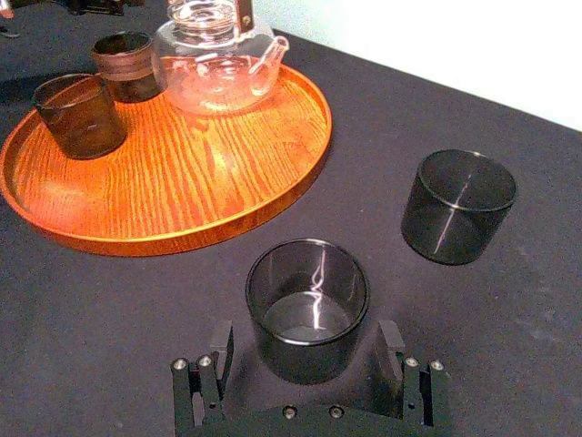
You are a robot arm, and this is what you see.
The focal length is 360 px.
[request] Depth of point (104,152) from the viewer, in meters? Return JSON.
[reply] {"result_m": 0.359}
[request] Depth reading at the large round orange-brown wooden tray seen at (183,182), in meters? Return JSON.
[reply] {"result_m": 0.333}
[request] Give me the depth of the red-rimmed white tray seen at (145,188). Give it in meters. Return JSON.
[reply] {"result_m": null}
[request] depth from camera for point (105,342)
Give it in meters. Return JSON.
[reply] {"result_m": 0.234}
